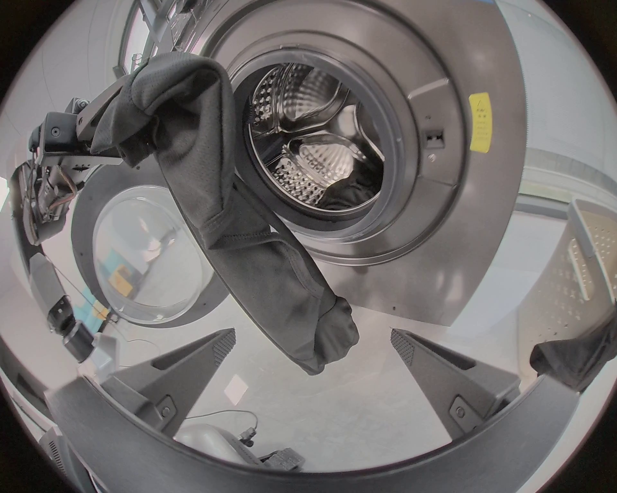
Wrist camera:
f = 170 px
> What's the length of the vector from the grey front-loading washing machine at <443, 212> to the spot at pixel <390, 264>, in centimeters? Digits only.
14.0
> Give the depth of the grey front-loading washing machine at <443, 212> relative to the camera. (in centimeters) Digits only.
16.5
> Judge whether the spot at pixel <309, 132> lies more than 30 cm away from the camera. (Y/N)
Y
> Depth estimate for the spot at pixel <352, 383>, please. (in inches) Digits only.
14.0
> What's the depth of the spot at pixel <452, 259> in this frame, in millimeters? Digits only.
200
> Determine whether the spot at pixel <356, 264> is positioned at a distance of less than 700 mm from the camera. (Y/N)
Y
